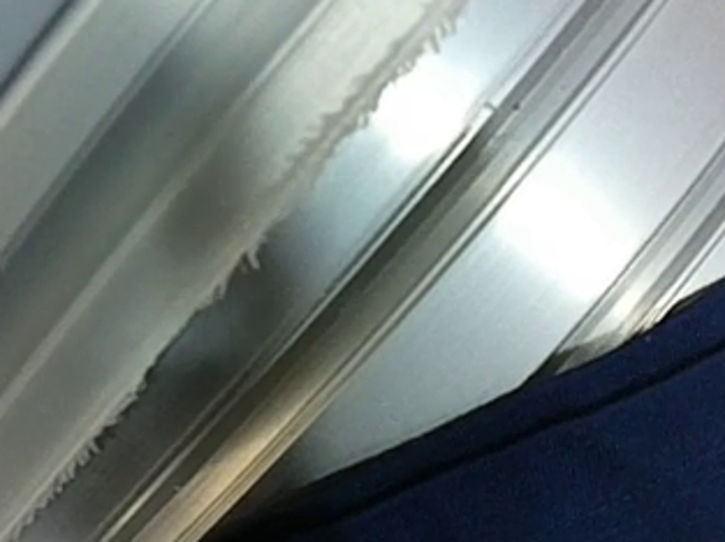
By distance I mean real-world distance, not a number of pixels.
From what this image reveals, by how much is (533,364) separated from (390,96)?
0.039m

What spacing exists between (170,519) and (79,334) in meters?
0.027

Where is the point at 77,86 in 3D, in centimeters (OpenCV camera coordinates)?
(-2.7, -1.8, 7.1)

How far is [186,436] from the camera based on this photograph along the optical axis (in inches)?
3.47

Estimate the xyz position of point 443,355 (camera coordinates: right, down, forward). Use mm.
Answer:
(10, 10, 93)

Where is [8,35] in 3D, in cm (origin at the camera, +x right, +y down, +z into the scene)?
(-3.4, -2.3, 6.8)

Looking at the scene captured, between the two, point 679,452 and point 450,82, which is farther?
point 679,452

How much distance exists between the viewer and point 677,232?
9.7 cm

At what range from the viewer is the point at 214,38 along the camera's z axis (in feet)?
0.241

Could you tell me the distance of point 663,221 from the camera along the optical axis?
9.6 cm

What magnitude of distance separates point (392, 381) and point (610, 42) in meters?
0.047

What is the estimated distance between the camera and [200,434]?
8.9 centimetres

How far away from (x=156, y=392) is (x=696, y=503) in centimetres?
8.0

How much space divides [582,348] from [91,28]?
2.74 inches

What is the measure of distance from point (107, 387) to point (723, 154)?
81 mm

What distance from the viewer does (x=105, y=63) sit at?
7.1cm

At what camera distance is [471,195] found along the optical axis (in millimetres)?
87

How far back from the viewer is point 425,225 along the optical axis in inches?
3.42

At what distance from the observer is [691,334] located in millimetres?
101

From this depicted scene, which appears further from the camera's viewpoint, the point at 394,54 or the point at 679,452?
the point at 679,452

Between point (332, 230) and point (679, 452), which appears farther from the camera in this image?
point (679, 452)
